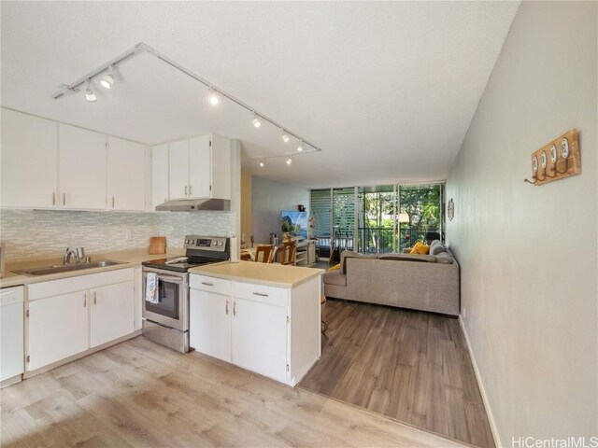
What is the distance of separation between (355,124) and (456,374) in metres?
2.55

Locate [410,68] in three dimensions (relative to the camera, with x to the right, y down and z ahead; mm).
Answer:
(732, -1021, 1634)

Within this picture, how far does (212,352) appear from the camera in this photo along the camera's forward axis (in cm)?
242

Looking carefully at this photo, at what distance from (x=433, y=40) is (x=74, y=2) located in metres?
1.79

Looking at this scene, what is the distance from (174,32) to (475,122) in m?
2.53

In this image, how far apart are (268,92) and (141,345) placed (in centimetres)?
291

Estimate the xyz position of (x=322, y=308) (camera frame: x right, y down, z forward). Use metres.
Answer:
(0.33, 1.16, 3.42)

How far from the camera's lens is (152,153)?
3.35 metres

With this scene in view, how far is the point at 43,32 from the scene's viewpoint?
1.32 meters

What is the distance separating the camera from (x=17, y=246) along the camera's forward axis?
2.53 m

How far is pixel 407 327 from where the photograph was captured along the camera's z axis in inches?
126

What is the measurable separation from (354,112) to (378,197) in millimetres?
6046

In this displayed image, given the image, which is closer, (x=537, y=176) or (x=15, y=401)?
(x=537, y=176)

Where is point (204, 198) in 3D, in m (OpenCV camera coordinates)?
(-1.10, -0.30, 2.88)

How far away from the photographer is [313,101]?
2076 mm

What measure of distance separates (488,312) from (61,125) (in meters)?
4.21

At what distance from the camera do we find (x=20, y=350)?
6.80ft

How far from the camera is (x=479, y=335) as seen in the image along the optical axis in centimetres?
210

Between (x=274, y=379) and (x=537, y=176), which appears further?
(x=274, y=379)

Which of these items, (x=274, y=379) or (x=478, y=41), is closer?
(x=478, y=41)

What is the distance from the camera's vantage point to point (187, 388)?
2.04 metres

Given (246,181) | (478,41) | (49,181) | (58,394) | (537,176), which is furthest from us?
(246,181)

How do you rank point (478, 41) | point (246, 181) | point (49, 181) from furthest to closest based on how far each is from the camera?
point (246, 181) → point (49, 181) → point (478, 41)
